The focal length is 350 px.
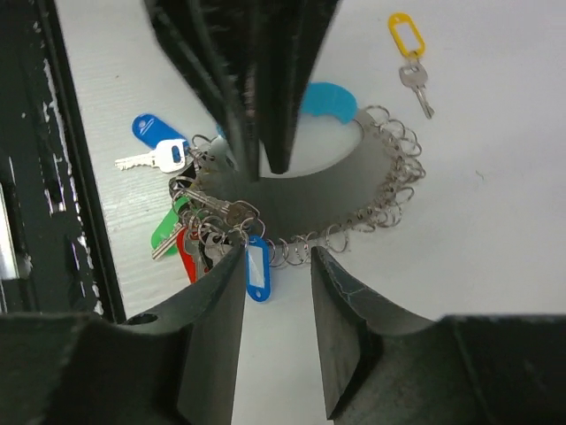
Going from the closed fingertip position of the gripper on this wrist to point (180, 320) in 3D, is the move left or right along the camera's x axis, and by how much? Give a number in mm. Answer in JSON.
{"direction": "left", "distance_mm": 20}

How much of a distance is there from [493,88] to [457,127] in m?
0.057

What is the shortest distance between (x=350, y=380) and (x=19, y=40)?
33.9 cm

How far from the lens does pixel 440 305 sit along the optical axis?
272 mm

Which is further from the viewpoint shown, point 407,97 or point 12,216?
point 407,97

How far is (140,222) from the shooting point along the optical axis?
0.255 meters

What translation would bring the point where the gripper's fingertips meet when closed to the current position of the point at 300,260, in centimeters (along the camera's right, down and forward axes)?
(1.5, 1.9, 11.5)

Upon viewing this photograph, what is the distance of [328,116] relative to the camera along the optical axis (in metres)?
0.289

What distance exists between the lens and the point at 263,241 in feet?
0.842

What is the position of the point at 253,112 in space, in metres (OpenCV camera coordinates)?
(-0.011, -0.038, 0.130)

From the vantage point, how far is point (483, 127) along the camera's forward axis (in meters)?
0.307

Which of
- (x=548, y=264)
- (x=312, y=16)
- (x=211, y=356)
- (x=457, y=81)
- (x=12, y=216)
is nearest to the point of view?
(x=211, y=356)

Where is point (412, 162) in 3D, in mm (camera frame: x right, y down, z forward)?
(110, -43, 292)

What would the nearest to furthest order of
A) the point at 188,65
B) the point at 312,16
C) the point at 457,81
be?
the point at 312,16, the point at 188,65, the point at 457,81

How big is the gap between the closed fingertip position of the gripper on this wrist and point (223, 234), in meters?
0.115

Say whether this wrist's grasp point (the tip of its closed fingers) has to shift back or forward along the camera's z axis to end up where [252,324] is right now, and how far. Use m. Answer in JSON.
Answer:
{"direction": "forward", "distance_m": 0.103}

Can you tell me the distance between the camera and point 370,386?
2.38 inches

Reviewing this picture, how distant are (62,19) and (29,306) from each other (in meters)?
0.225

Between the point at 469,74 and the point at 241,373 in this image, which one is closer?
the point at 241,373

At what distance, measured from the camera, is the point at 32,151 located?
25.3 cm

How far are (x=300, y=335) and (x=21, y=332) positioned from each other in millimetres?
238

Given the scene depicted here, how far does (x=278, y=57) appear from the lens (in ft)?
0.423

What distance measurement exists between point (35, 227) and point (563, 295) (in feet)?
1.372

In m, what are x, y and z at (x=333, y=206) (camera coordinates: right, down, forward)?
(0.041, -0.005, 0.275)

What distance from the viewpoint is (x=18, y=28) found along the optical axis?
0.268 metres

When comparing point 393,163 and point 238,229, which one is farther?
point 393,163
